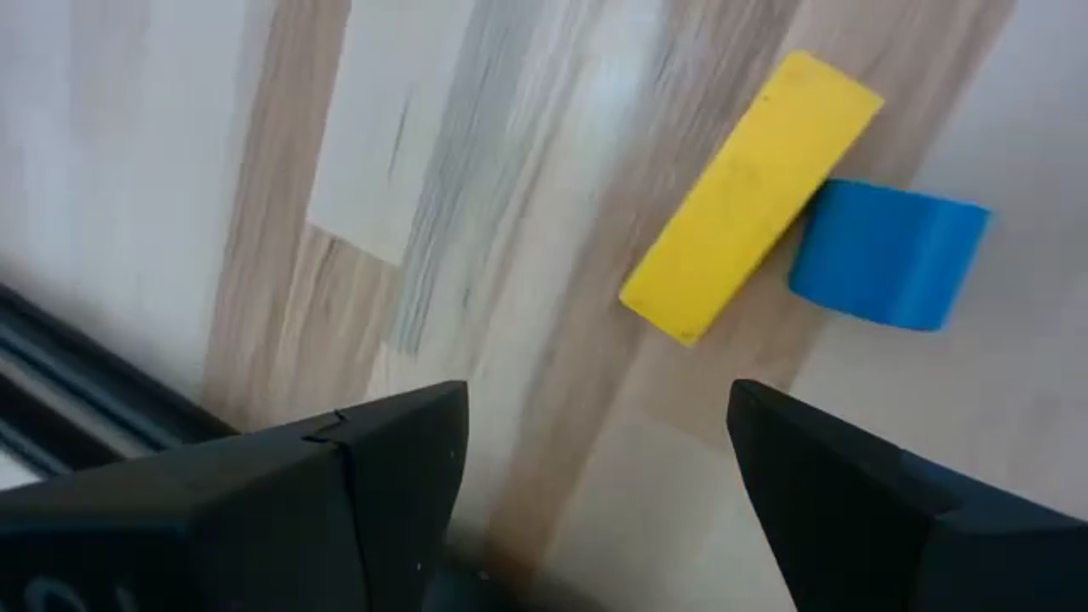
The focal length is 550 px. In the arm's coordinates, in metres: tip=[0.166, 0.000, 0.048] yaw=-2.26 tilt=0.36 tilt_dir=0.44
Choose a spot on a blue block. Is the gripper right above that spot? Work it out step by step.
Blue block: pixel (889, 245)
Going straight down, the gripper lands at: (653, 331)
Gap right in the picture ≈ 0.058 m
Gap up in the picture ≈ 0.030 m
Picture right, in the arm's axes = (cos(yaw), sin(yaw)) = (cos(-2.26), sin(-2.26)) = (-0.636, -0.772)
Picture up, in the arm's axes = (-sin(yaw), cos(yaw)) = (0.772, -0.636)
Move = gap right · picture right + gap up · picture up = 0.058 · (-0.636, -0.772) + 0.030 · (0.772, -0.636) = (-0.014, -0.064) m
Goal = tip + move = (0.166, 0.000) + (-0.014, -0.064) = (0.152, -0.064) m
Length of the move = √((-0.014)² + (-0.064)²) = 0.066 m
Lined up (within 0.02 m)? 0.066 ≥ 0.02, so no
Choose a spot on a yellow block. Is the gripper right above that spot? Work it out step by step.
Yellow block: pixel (810, 113)
Going straight down, the gripper lands at: (653, 331)
Gap right in the picture ≈ 0.039 m
Gap up in the picture ≈ 0.062 m
Picture right, in the arm's axes = (cos(yaw), sin(yaw)) = (cos(-2.26), sin(-2.26)) = (-0.636, -0.772)
Picture up, in the arm's axes = (-sin(yaw), cos(yaw)) = (0.772, -0.636)
Move = gap right · picture right + gap up · picture up = 0.039 · (-0.636, -0.772) + 0.062 · (0.772, -0.636) = (0.023, -0.070) m
Goal = tip + move = (0.166, 0.000) + (0.023, -0.070) = (0.189, -0.070) m
Length of the move = √(0.023² + (-0.070)²) = 0.074 m
Lined up (within 0.02 m)? 0.074 ≥ 0.02, so no
